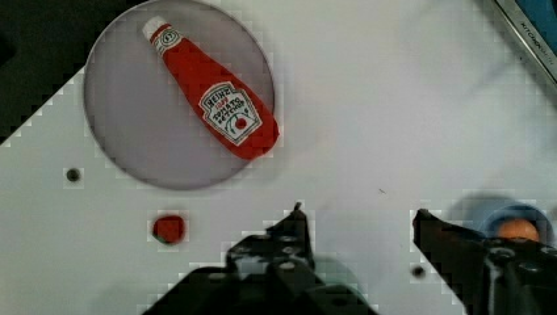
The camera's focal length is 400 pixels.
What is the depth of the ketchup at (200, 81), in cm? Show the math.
Real size ≈ 21.6 cm
Endpoints: (145, 25), (268, 149)
Size in pixels = √((268 - 145)² + (149 - 25)²) = 175 px
Distance from the camera = focal length × real size / size in pixels = 400 × 21.6 / 175 = 49.4 cm
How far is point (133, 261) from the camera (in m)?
0.527
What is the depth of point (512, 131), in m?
0.534
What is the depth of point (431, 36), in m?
0.532
